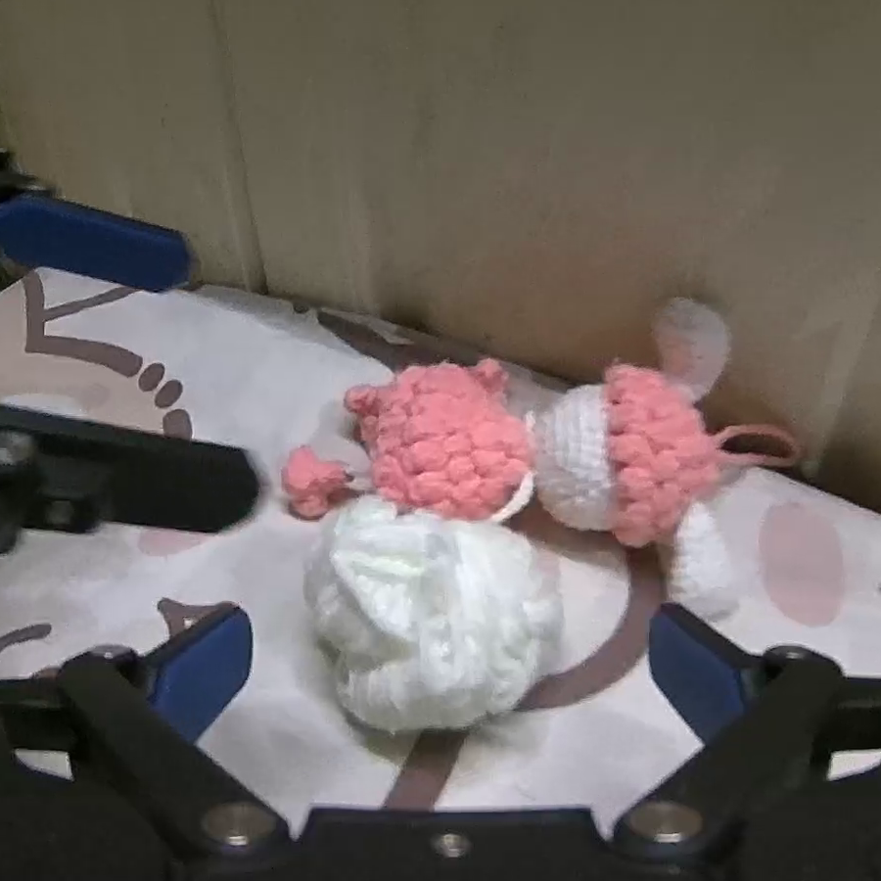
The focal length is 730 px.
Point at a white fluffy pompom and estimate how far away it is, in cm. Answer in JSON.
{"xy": [439, 619], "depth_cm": 16.0}
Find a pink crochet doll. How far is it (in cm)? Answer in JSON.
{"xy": [443, 441], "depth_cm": 20.8}
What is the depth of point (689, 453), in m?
0.203
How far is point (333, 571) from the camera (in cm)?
16.5
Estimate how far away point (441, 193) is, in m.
0.251
